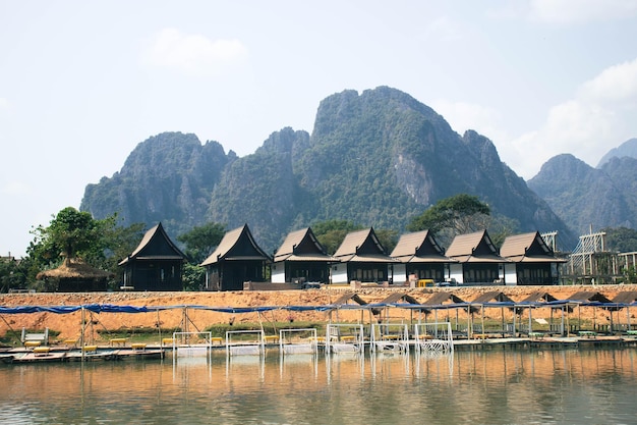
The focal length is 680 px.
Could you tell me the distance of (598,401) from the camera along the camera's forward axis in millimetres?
22500

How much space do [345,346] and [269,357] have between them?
428 cm

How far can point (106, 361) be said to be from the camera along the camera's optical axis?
3550cm

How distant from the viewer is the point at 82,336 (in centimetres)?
3512

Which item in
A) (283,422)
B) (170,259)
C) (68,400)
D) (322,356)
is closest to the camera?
(283,422)

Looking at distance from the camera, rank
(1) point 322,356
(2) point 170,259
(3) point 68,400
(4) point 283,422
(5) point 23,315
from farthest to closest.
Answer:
1. (2) point 170,259
2. (5) point 23,315
3. (1) point 322,356
4. (3) point 68,400
5. (4) point 283,422

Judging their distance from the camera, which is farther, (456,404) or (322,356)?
(322,356)

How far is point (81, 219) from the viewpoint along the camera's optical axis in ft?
205

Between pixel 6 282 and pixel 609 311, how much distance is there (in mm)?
51909

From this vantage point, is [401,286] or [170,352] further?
[401,286]

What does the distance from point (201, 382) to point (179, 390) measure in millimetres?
2296

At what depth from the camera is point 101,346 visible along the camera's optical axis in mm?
40656

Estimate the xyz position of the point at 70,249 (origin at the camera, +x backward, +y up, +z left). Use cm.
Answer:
(-5347, -290, 1959)

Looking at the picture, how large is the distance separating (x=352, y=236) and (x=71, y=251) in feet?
83.8

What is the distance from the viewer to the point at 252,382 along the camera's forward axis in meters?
27.5

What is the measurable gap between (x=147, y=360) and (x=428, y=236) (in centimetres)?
3377

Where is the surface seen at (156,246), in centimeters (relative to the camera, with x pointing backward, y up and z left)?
(-5456, -271, 1310)

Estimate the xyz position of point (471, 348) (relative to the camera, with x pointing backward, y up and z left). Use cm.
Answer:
(-3906, -782, -885)

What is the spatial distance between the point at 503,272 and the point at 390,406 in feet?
148

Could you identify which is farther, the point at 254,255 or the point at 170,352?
the point at 254,255

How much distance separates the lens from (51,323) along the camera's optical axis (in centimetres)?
4538

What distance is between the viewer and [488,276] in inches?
2500

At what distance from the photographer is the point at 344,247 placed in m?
64.9
